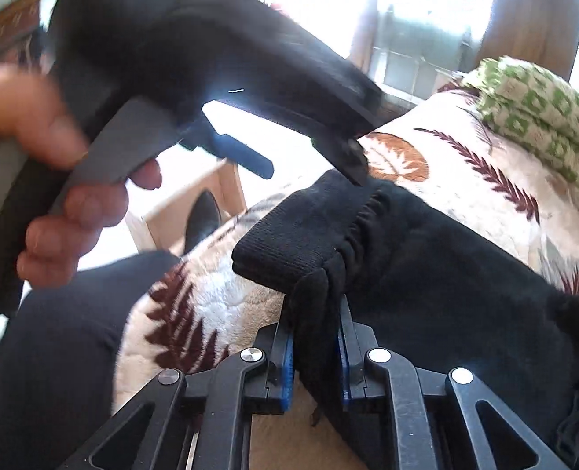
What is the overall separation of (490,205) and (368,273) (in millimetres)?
207

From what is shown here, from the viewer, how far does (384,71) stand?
112.6 cm

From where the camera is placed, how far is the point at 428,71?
966 mm

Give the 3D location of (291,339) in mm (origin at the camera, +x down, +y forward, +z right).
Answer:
(37, 92, 0)

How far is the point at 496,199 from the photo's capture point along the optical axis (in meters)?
0.247

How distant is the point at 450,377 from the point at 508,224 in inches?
10.06

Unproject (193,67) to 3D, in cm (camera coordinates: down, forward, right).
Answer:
(-5.2, 6.8, -3.1)

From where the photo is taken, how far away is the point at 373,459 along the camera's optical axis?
10.0cm

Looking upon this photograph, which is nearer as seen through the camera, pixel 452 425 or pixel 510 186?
pixel 452 425

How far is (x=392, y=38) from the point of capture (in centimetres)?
98.4

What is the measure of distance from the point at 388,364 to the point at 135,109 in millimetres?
118

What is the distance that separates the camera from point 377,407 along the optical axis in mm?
63

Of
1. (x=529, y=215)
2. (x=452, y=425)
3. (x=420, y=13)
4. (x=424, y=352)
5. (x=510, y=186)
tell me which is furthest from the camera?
(x=420, y=13)

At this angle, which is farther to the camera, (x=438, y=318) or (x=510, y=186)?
(x=510, y=186)

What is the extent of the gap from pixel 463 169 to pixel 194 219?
1.745ft

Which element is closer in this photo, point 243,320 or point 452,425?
point 452,425

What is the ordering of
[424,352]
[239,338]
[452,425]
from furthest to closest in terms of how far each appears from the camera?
[239,338]
[424,352]
[452,425]

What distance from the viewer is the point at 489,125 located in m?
0.382

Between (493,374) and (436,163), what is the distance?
0.252 meters

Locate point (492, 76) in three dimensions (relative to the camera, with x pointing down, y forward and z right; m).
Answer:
(-0.291, 0.321, 0.360)

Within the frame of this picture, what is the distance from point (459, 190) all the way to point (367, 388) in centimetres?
26.8

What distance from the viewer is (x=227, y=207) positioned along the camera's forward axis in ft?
2.612

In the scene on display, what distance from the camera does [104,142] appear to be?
74 mm
